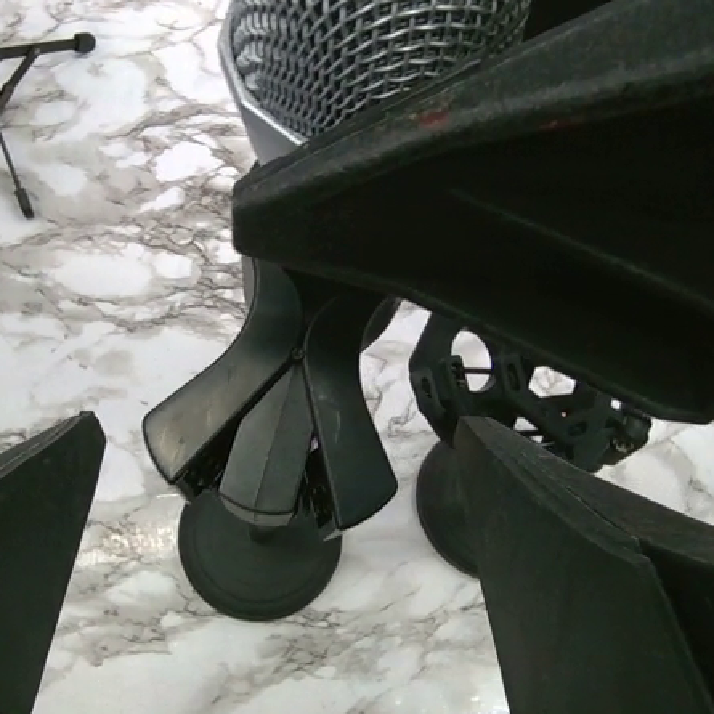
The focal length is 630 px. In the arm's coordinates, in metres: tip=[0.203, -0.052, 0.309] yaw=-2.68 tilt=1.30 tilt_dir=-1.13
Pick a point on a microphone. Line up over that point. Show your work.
Microphone: pixel (324, 40)
Where the gripper would land: (282, 433)
Offset right in the image ≈ 0.001 m
Offset up in the image ≈ 0.026 m
Image right, in the arm's axes = (cos(yaw), sin(yaw)) = (cos(-2.68), sin(-2.68)) = (-0.895, -0.445)
Image up, in the arm's axes = (-sin(yaw), cos(yaw)) = (0.445, -0.895)
Move = offset right * image right + offset up * image up = 0.001 * (-0.895, -0.445) + 0.026 * (0.445, -0.895) = (0.011, -0.024) m
Goal = tip + move = (0.203, -0.052) + (0.011, -0.024) = (0.214, -0.076) m
Length of the move = sqrt(0.011^2 + (-0.024)^2) = 0.026 m
Already lined up (within 0.02 m)? 0.026 >= 0.02, so no
